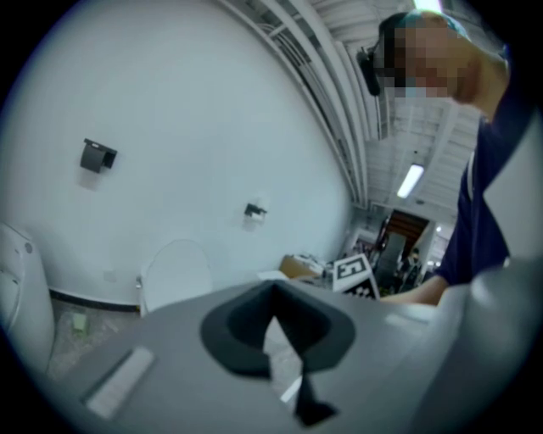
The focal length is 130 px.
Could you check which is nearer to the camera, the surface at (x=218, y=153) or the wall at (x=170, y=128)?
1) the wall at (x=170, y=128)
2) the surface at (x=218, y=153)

1)

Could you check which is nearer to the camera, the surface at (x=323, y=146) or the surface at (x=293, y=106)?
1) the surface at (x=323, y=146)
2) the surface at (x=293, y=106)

2)

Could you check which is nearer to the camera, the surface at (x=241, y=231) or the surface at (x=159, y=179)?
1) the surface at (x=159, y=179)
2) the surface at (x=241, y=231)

1)

